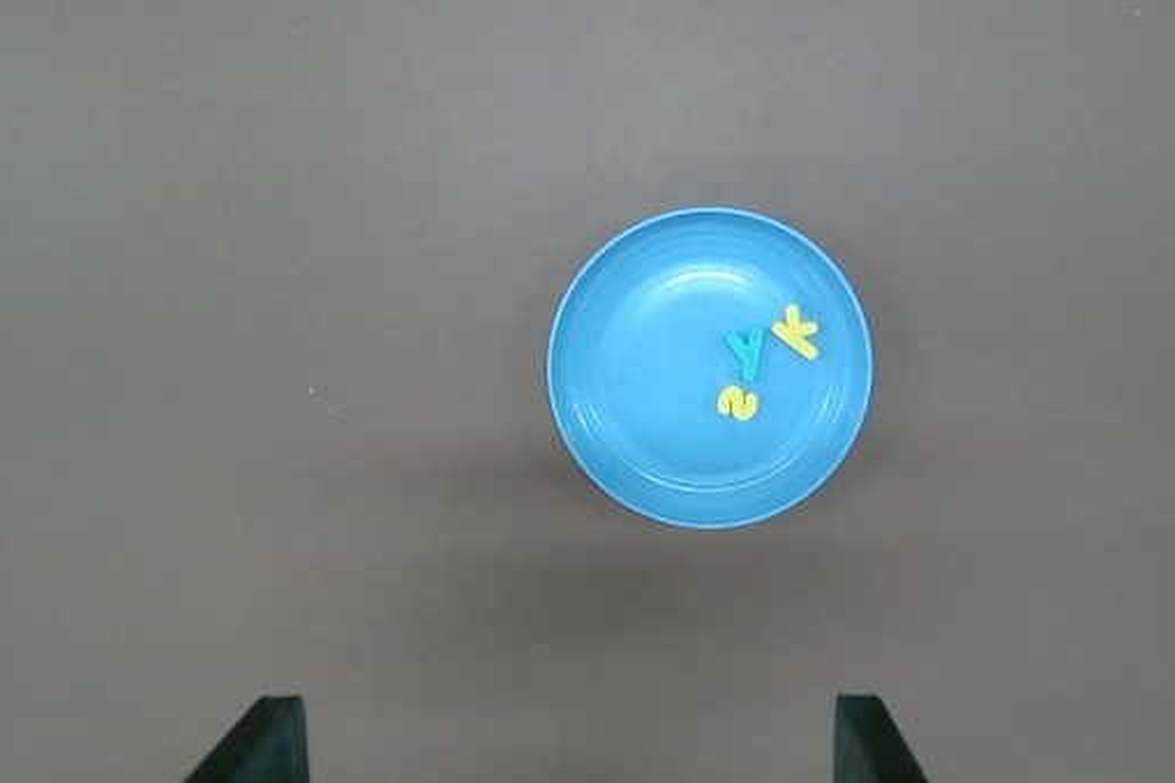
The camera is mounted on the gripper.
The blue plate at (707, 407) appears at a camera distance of 22 in.
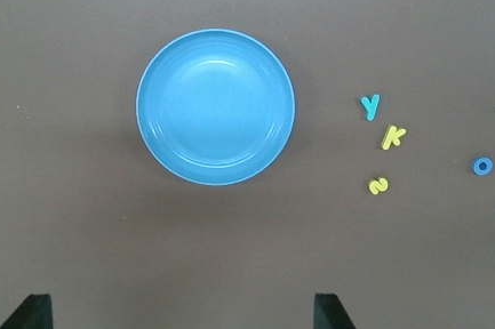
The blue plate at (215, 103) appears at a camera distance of 22 in.
